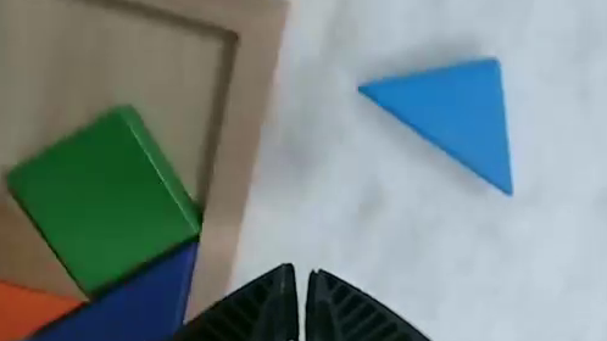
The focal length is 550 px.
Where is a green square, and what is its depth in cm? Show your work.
Pixel: (104, 196)
Edges: (65, 138), (144, 262)
Size in pixels = sqrt((144 - 65)^2 + (262 - 138)^2) = 147 px
Actual size ≈ 3.6 cm
Depth = focal length * actual size / size in pixels = 550 * 3.6 / 147 = 13.5 cm
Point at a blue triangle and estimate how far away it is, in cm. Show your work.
Pixel: (454, 105)
Edges: (434, 143), (492, 58)
Size in pixels = sqrt((492 - 434)^2 + (143 - 58)^2) = 103 px
Actual size ≈ 2.4 cm
Depth = focal length * actual size / size in pixels = 550 * 2.4 / 103 = 12.8 cm
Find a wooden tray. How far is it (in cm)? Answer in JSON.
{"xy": [55, 27], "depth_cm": 13.3}
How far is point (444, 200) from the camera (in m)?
0.148
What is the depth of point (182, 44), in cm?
13.4
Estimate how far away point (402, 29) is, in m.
0.135
